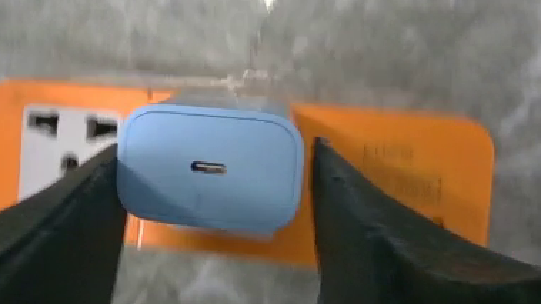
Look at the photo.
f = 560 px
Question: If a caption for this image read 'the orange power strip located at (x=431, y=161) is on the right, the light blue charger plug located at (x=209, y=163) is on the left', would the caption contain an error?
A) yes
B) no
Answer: B

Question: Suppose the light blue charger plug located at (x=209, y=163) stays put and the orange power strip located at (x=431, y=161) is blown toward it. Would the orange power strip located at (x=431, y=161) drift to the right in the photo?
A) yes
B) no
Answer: B

